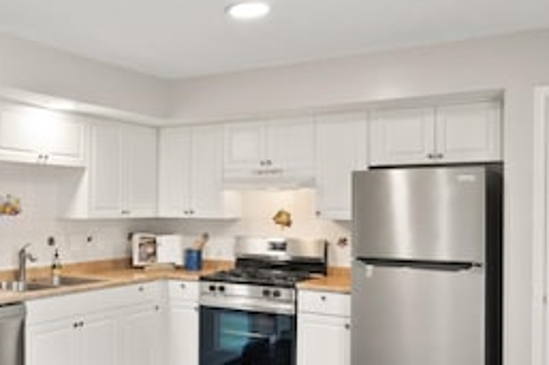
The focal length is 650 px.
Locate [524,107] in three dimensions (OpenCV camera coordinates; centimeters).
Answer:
(135, -41, 399)

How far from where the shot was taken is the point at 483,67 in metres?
4.09

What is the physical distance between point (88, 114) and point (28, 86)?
0.92m

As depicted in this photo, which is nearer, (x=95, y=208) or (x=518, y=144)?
(x=518, y=144)

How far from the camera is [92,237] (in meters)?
5.23

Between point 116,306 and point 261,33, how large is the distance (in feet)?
6.90

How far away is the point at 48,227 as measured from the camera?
4783 mm

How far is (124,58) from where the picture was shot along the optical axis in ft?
14.1

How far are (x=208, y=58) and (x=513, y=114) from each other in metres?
1.86

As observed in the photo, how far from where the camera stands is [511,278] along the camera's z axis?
3.98m

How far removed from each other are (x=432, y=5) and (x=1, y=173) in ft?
9.58

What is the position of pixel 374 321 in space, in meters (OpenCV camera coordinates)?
(0.59, 0.86, 4.19)

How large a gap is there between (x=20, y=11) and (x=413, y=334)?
2.90 metres

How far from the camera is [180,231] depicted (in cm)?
570

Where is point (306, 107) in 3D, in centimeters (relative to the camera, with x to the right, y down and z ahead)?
(19, -51, 462)

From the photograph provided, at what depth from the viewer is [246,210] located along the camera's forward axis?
536 centimetres

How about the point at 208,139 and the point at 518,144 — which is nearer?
the point at 518,144

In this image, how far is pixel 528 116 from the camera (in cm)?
398

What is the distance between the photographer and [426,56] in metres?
4.24

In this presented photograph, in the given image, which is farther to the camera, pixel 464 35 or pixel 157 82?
pixel 157 82

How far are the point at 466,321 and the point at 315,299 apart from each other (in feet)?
3.19
